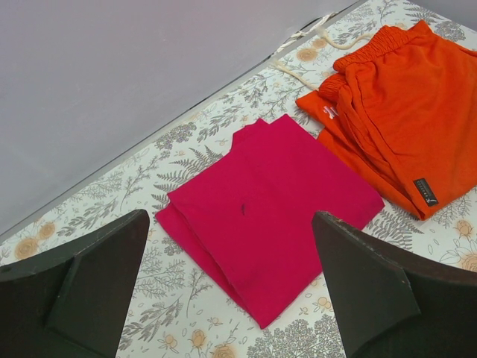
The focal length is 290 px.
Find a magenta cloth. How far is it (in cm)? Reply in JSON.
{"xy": [241, 216], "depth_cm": 41.2}
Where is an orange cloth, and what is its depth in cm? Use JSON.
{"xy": [401, 92], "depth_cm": 44.1}
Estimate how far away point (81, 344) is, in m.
0.086
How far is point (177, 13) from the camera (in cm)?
43.4
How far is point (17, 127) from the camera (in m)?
0.407
